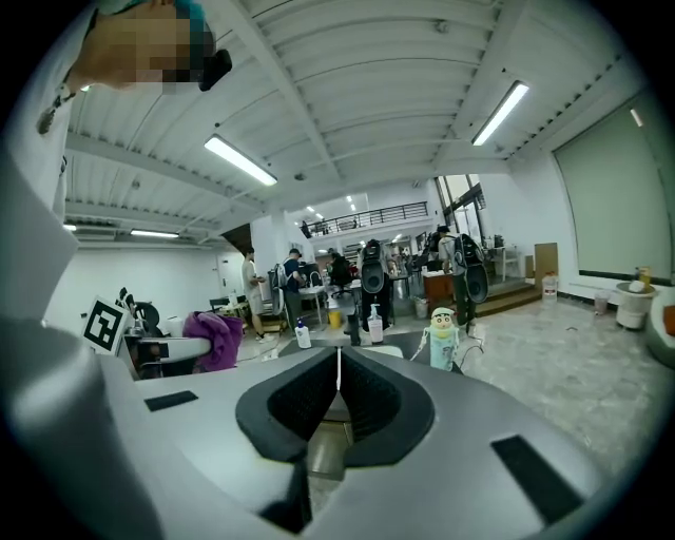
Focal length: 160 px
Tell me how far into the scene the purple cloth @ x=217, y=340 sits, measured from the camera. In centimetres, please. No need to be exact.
approx. 18 centimetres

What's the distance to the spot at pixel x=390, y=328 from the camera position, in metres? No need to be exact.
approx. 2.50 metres

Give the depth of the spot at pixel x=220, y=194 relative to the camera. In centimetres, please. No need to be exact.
approx. 227 centimetres

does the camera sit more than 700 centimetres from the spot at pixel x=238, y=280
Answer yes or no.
no

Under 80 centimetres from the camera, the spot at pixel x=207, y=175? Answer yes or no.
no

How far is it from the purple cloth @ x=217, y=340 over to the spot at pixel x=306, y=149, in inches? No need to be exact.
approx. 101 inches

